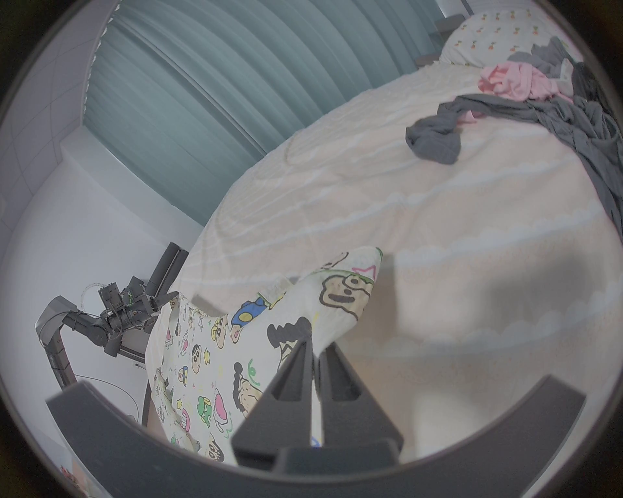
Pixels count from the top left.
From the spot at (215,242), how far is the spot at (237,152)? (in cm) About 114.3 cm, straight-line.
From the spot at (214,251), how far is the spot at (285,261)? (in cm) About 40.6 cm, straight-line.
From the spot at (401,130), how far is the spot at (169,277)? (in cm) About 253.5 cm, straight-line.
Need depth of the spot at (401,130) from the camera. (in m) About 0.248 m.
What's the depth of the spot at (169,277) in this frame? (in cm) 172.6 cm.
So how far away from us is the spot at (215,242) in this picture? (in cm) I'd say 58.1 cm.
